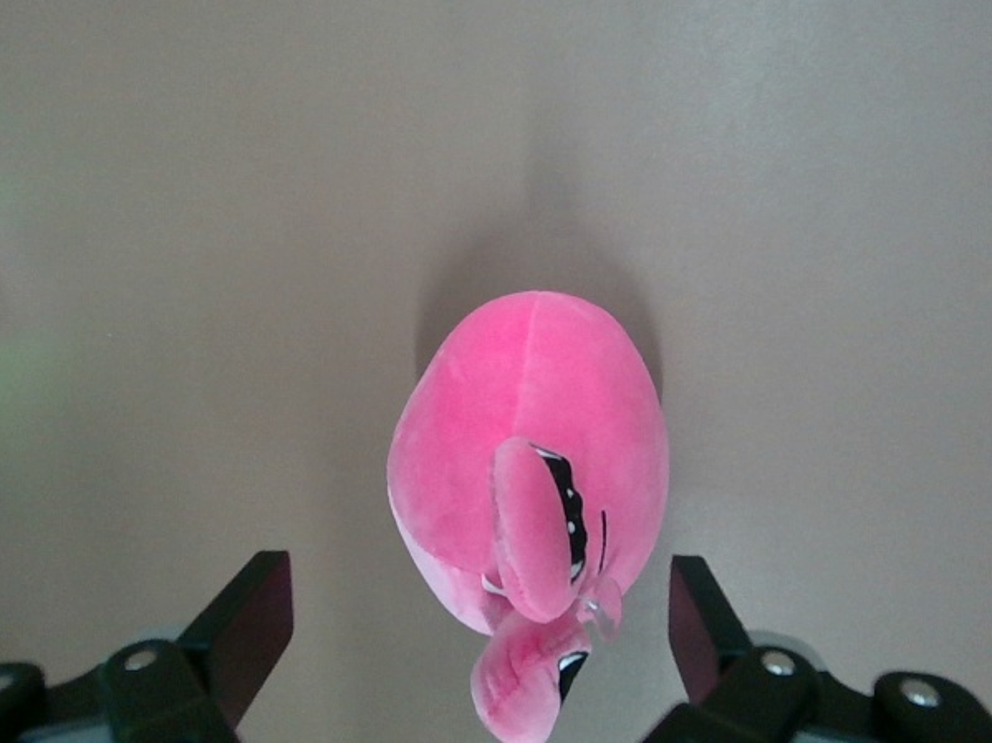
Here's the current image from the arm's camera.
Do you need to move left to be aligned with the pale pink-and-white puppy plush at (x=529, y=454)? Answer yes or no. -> no
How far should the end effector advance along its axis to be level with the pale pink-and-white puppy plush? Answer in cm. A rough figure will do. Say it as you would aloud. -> seven centimetres
